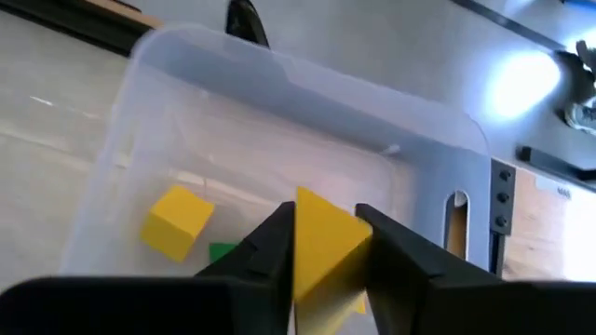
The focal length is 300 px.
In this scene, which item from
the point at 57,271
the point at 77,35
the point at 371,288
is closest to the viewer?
the point at 371,288

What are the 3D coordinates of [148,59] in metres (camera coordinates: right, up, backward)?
(-0.107, 0.079, -0.216)

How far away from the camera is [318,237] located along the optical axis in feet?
0.258

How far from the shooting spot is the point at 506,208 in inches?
10.37

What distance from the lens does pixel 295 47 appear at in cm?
26.8

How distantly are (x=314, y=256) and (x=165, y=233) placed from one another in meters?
0.148

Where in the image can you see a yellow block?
[324, 244]

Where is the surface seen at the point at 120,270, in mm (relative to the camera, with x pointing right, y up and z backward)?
(-113, -65, -191)

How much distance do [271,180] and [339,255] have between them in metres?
0.154

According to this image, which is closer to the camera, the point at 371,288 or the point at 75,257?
the point at 371,288

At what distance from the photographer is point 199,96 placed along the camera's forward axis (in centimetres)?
22.5

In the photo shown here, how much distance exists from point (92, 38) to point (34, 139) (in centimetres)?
7.8

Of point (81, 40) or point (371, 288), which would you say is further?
point (81, 40)

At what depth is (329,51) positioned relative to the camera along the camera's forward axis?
0.278 m

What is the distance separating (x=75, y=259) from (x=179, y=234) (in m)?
0.065

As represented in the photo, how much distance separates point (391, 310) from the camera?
0.245ft

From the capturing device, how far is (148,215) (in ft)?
0.615

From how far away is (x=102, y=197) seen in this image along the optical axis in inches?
7.73
